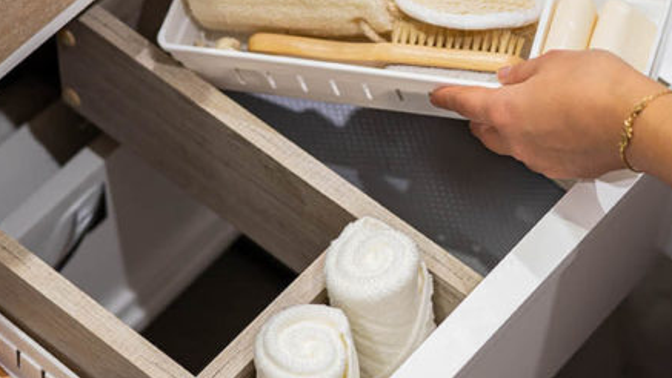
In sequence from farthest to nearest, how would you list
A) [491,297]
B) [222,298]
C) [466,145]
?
1. [222,298]
2. [466,145]
3. [491,297]

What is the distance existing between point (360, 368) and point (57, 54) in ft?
1.33

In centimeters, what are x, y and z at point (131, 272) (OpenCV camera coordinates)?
(-22, 9, 159)

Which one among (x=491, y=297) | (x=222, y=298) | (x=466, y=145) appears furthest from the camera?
(x=222, y=298)

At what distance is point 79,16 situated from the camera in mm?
1057

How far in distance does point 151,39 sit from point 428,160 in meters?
0.25

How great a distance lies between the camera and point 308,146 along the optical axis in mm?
1172

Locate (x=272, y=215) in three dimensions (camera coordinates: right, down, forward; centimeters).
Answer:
(-5, 2, 106)

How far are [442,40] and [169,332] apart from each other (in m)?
0.80

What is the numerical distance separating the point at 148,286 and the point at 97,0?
60 centimetres

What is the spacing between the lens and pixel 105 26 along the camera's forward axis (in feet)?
3.46

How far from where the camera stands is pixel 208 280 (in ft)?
5.72

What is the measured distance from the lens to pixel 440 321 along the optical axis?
3.31 ft

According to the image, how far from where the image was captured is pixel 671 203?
1138 mm

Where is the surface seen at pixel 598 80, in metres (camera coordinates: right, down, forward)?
(0.15, -0.06, 0.80)

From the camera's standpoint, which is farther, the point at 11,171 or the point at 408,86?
the point at 11,171

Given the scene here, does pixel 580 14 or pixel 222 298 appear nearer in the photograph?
pixel 580 14

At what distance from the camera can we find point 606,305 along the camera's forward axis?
3.87 ft

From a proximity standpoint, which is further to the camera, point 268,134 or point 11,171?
point 11,171

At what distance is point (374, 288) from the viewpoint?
0.91m

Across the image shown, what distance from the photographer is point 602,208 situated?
37.4 inches

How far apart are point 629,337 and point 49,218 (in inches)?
23.3

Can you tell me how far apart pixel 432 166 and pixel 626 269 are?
0.18 m
